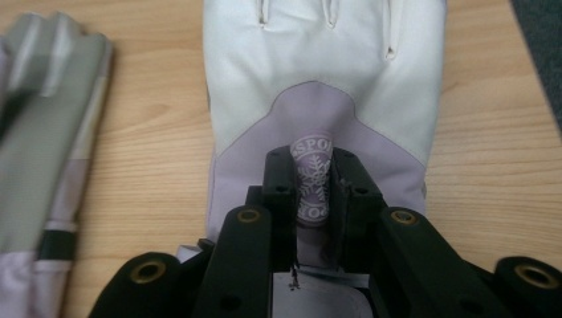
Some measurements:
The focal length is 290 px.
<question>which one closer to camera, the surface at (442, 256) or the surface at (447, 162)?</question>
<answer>surface at (442, 256)</answer>
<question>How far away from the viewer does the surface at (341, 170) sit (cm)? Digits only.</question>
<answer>9</answer>
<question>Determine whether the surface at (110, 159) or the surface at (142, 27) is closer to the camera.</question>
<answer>surface at (110, 159)</answer>
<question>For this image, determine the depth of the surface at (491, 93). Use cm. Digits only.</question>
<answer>16</answer>
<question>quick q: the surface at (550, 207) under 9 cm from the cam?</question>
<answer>Nope.</answer>
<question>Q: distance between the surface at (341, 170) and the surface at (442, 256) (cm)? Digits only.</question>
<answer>4</answer>
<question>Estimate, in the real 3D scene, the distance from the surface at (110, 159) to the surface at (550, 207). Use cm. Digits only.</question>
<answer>25</answer>
